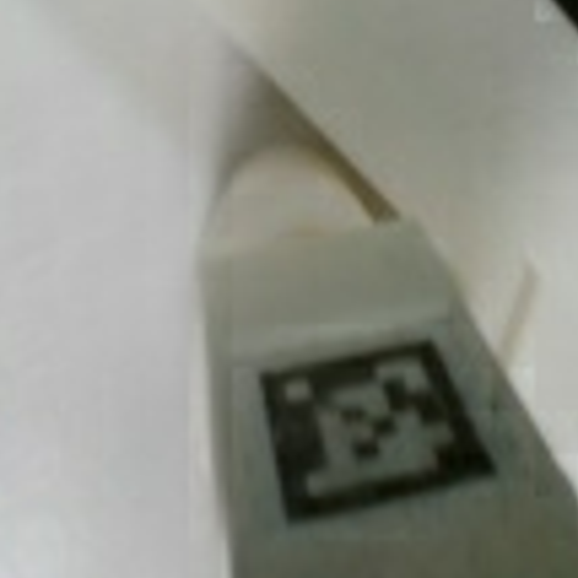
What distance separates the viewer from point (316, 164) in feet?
0.448

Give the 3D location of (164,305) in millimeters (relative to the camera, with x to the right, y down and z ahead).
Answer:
(-21, 2, 149)

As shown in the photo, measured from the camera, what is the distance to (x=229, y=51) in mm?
144

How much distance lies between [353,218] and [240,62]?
2.8 centimetres

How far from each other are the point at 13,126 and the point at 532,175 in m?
0.082

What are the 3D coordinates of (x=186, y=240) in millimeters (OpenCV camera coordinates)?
(-17, -5, 147)

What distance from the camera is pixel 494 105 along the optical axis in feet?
0.400

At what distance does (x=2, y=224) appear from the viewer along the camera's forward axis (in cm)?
14.5

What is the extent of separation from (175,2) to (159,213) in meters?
0.020

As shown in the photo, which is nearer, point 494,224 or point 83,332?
point 494,224

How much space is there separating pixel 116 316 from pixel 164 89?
23 millimetres

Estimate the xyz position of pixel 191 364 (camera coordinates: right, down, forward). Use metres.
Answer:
(-0.017, 0.007, 0.150)

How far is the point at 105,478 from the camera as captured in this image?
0.152 metres

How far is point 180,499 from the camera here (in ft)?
0.503

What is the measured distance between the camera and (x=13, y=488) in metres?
0.150

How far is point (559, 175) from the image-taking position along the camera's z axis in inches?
4.89

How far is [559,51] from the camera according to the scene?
0.400ft

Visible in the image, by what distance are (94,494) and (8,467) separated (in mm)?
14
